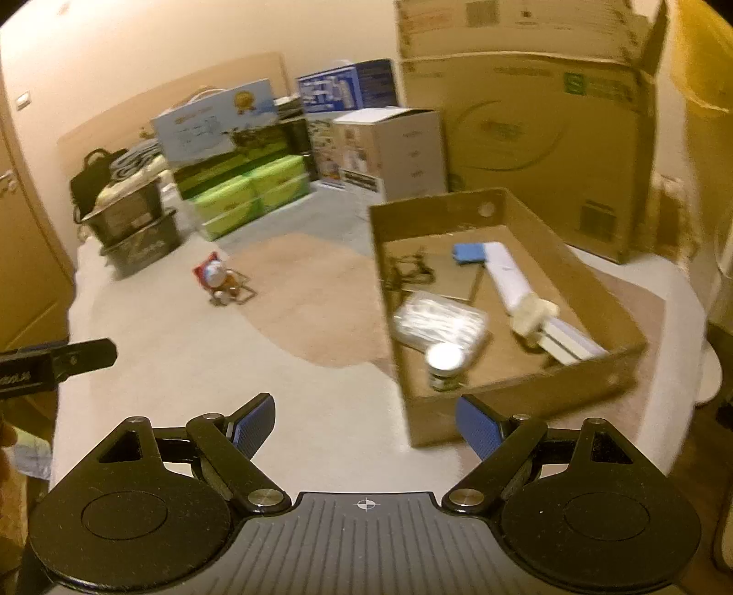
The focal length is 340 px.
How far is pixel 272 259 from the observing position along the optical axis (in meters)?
0.539

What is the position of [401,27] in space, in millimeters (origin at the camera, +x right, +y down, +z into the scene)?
(59, -492, 425)

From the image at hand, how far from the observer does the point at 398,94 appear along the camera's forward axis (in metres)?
0.564

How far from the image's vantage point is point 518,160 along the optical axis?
16.68 inches

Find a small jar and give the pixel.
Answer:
[444,364]

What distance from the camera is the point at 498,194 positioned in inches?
18.37

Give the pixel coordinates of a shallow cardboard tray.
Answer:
(517, 402)

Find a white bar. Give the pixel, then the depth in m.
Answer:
(508, 274), 0.377 m

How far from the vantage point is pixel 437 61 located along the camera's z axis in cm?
41.7

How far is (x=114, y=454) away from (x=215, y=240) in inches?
26.58

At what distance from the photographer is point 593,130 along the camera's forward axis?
0.307 meters

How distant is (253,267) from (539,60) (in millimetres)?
525

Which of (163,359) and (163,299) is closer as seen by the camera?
(163,359)

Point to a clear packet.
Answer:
(442, 322)

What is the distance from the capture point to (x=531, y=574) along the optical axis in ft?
0.120

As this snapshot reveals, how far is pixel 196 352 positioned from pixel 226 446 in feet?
1.218

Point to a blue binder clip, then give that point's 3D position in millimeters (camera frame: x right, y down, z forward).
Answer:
[468,252], at (129, -81, 417)

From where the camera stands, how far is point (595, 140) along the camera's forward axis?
31.3 centimetres

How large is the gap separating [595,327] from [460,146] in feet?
1.178

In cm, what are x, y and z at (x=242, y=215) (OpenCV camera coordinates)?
(-26.3, -21.5, 67.2)

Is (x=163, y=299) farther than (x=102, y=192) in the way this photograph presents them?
No

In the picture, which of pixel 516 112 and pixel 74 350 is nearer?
pixel 74 350
